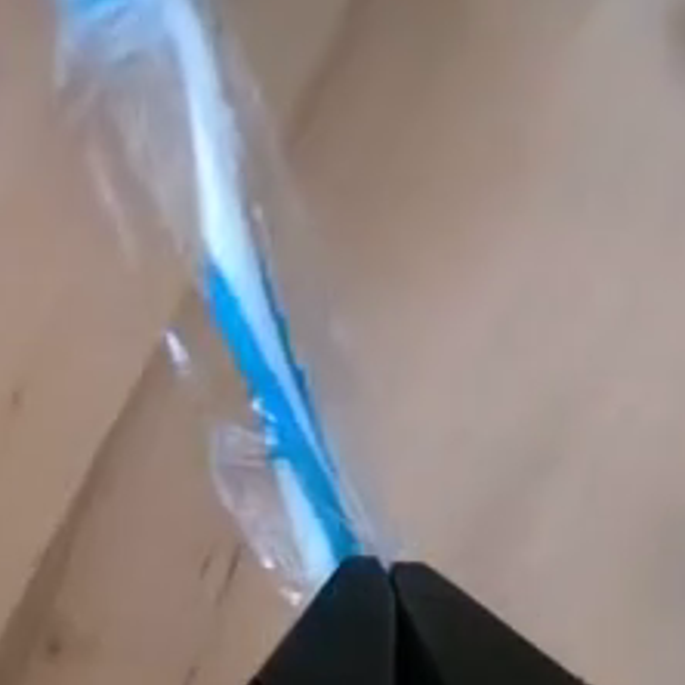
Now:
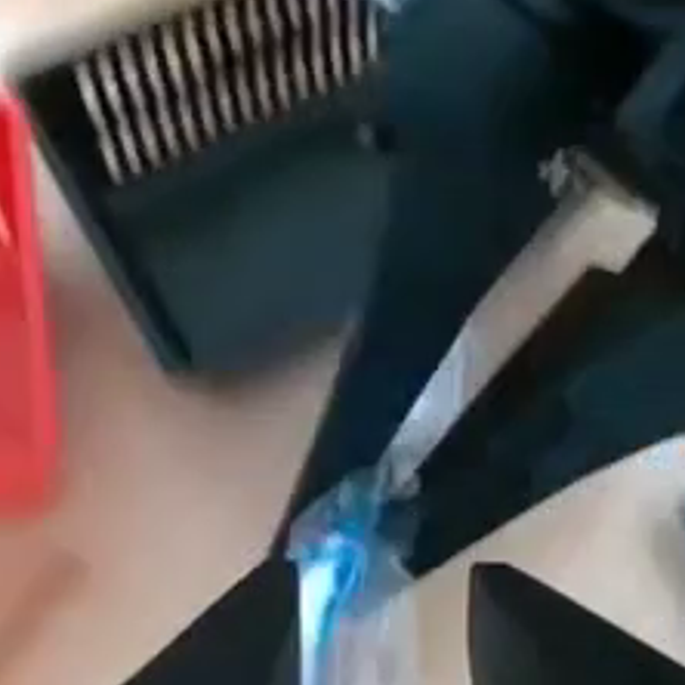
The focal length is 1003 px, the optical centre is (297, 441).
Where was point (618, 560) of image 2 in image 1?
[635, 44]
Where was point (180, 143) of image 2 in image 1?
out of view
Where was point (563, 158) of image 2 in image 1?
out of view
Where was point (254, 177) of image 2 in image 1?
out of view
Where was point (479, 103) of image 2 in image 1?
out of view
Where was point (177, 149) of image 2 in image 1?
out of view
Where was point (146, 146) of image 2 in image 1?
out of view
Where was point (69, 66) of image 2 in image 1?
out of view
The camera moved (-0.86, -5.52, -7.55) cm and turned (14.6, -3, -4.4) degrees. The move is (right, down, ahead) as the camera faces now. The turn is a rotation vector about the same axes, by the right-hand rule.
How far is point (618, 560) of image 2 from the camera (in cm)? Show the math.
In image 1: (635, 44)
Lens distortion: small
Corrected for the turn = (635, 44) rotated by (-14.6, 3, 4.4) degrees = (691, 340)
Parallax in y = 340 - 560 = -220 px
Pixels from centre = 340 - 441 = -101 px
Depth = (focal length * move down - pixels from centre * move ahead) / parallax = (1003 * (-5.52) - (-101) * (-7.55)) / (-220) = (-5536.56 - 762.55) / (-220) = -6299.11 / (-220) = 28.6 cm
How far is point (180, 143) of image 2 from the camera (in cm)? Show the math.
In image 1: out of view, so can't triangulate
Depth ~ 32.1 cm
